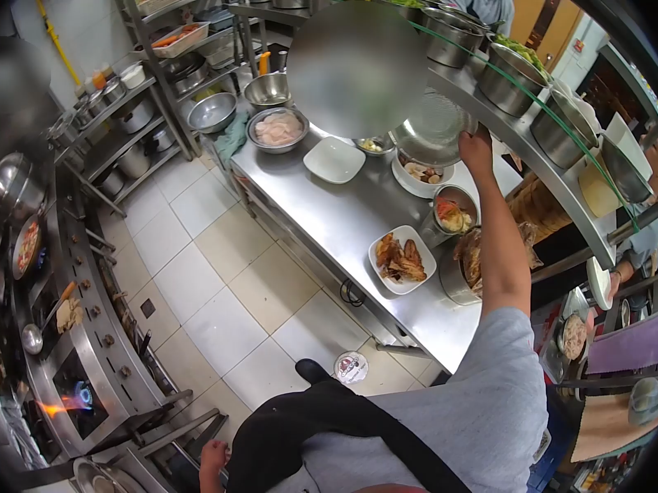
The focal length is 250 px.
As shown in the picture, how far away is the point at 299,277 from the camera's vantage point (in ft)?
4.709

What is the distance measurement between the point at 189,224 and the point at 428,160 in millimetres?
1567

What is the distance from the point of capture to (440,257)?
2.094 feet

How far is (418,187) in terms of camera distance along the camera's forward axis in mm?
701

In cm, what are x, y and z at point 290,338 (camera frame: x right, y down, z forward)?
(-21.7, 52.3, 136.1)

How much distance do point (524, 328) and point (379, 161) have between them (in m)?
0.621

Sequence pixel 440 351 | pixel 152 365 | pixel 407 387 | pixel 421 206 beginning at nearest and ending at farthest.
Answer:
pixel 440 351 < pixel 421 206 < pixel 152 365 < pixel 407 387

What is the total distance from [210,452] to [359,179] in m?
0.877

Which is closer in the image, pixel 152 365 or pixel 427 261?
pixel 427 261

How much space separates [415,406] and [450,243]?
0.512 m

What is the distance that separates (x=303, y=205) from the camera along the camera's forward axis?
1.522m

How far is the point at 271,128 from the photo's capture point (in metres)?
0.691

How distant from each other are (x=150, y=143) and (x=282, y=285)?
140.4 cm

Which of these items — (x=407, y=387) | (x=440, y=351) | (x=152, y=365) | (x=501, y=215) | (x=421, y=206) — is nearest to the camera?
(x=501, y=215)

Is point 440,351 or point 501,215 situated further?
point 440,351

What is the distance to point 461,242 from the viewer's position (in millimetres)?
504

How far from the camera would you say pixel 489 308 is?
31.1cm

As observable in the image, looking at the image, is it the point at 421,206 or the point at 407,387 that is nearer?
the point at 421,206

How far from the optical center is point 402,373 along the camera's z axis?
1.337 meters

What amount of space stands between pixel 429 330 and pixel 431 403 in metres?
0.420

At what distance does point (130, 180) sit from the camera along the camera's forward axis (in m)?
1.450

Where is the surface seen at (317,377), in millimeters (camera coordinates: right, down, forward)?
(-61, 748, 1300)

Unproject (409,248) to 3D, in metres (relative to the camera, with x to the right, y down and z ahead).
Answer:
(0.206, 0.004, 0.625)
